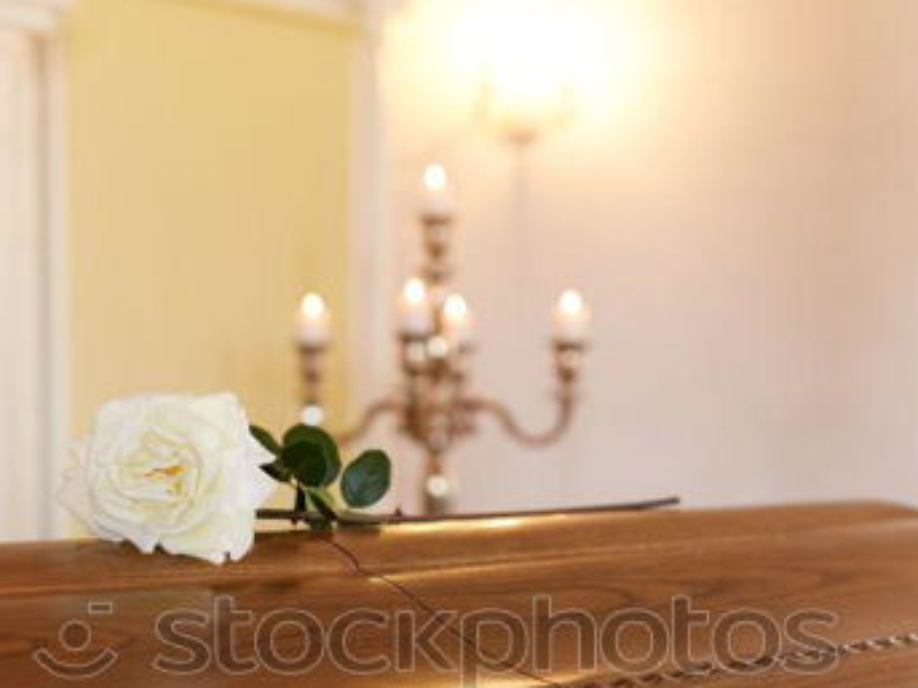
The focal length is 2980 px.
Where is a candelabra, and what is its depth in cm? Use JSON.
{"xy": [440, 357], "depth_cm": 375.5}
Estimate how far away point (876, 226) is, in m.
4.292
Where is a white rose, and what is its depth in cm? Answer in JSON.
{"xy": [169, 475], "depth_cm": 144.5}
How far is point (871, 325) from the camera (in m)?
4.324
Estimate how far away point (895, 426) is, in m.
4.312
